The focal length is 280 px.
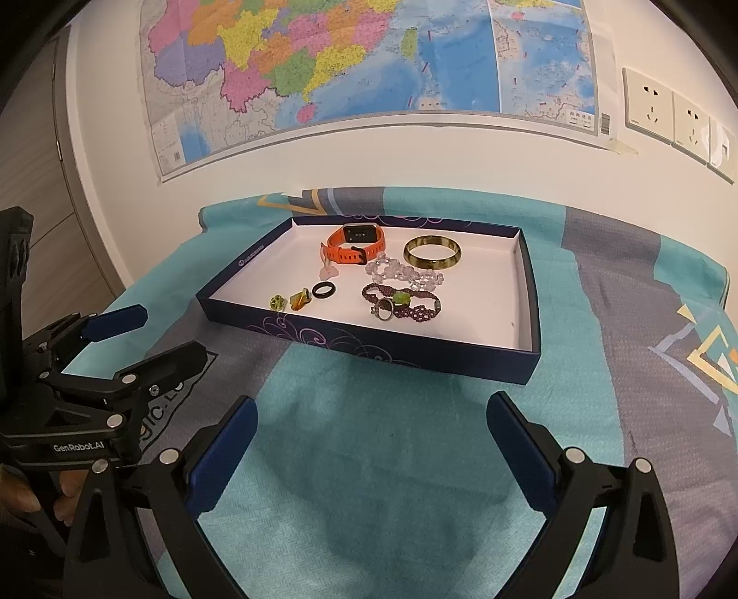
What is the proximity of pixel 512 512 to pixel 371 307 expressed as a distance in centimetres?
18.8

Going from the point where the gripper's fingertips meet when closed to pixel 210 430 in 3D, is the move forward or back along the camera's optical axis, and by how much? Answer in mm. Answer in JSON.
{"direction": "back", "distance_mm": 51}

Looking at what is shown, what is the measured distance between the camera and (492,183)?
0.32 m

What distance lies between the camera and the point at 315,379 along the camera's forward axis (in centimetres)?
19.3

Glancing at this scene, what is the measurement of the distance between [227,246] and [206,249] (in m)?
0.05

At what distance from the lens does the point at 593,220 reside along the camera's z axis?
0.27 meters

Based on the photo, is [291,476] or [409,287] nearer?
[291,476]

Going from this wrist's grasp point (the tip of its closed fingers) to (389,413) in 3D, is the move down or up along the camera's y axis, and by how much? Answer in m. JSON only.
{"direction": "down", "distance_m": 0.021}

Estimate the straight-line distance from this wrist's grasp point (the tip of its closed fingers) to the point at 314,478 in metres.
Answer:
0.06

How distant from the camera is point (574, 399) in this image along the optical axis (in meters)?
0.15

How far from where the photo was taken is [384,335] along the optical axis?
0.18 meters

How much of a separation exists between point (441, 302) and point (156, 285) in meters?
0.42

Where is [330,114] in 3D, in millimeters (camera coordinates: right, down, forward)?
(-58, -299, 331)

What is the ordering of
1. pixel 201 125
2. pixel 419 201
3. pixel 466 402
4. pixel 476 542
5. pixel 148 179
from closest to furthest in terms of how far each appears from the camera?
pixel 476 542
pixel 466 402
pixel 419 201
pixel 201 125
pixel 148 179

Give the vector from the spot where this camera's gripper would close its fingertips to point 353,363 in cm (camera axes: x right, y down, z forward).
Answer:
(-1.3, -0.5, 7.1)

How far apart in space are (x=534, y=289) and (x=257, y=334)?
23.2cm

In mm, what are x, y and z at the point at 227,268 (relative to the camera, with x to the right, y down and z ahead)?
(-156, -55, 279)

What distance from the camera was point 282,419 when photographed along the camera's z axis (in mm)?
170

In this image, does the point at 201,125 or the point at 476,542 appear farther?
the point at 201,125

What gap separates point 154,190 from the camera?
1.871ft

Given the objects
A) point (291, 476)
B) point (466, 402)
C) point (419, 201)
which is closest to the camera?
point (291, 476)

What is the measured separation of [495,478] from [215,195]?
0.66 metres

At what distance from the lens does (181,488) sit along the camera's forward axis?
53 millimetres

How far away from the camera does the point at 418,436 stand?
0.498 feet

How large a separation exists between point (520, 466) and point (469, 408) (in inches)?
3.32

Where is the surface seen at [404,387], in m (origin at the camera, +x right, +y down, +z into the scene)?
(0.022, 0.045, 0.179)
